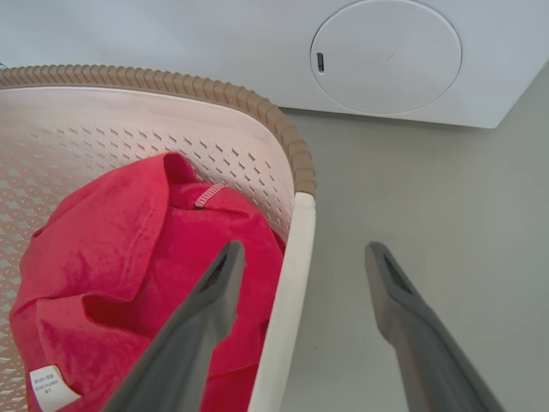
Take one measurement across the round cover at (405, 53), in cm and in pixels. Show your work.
Actual span ≈ 11.1 cm
Opposite edges: (311, 62), (461, 49)
Span in the image = √((461 − 311)² + (62 − 49)²) = 151 px
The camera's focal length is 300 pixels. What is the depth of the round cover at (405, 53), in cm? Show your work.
Depth = focal length × actual span ÷ span in the image = 300 × 11.1 ÷ 151 = 22.1 cm
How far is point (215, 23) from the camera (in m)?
0.225
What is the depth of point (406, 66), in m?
0.234
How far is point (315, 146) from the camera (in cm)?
31.5
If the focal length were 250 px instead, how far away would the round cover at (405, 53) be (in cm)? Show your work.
Depth = focal length × actual span ÷ span in the image = 250 × 11.1 ÷ 151 = 18.4 cm
